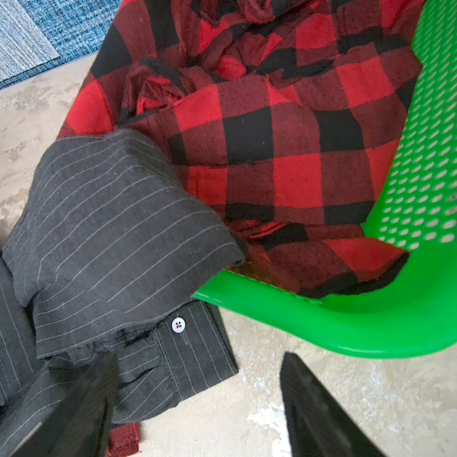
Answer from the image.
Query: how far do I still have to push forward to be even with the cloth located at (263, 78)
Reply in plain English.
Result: I'd say 6.9 inches.
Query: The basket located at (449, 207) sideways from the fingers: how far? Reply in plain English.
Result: 5.4 inches right to line up with the basket located at (449, 207).
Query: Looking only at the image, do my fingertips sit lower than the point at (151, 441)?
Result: No.
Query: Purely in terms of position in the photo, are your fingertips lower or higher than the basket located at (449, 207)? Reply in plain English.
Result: In the photo, the fingertips appear lower than the basket located at (449, 207).
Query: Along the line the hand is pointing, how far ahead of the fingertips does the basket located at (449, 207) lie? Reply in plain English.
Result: About 2.7 inches along the axis.
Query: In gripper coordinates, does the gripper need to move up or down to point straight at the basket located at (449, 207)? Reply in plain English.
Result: In the tool frame, the vertical direction toward the basket located at (449, 207) is up.
